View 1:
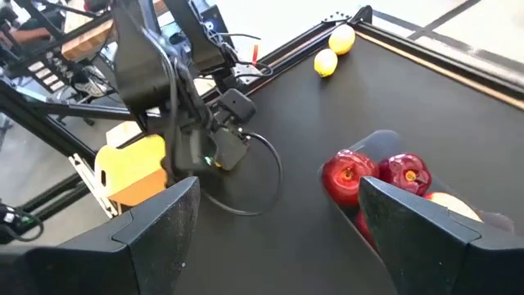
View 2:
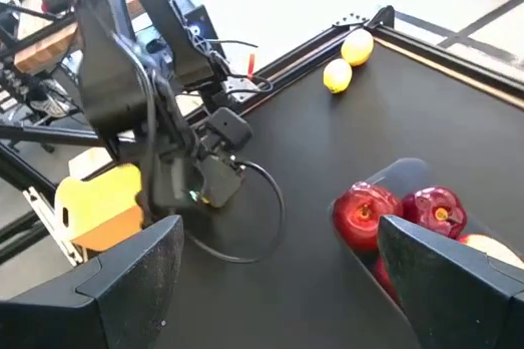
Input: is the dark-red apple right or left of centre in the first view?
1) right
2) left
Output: 1) right
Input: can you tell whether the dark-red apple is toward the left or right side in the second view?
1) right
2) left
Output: 1) right
